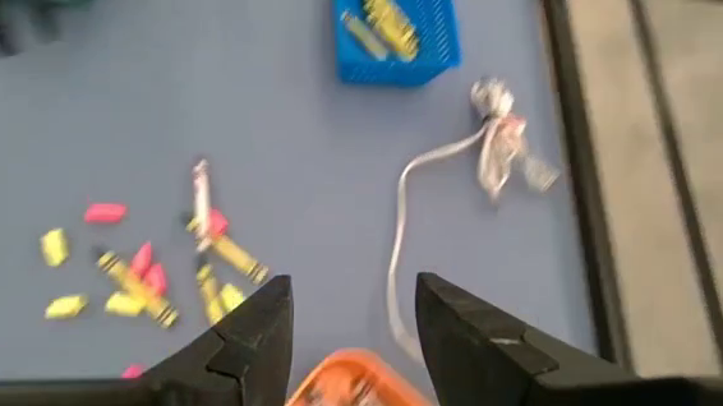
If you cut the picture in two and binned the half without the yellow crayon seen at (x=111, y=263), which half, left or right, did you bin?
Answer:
right
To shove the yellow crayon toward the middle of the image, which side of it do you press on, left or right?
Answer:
left
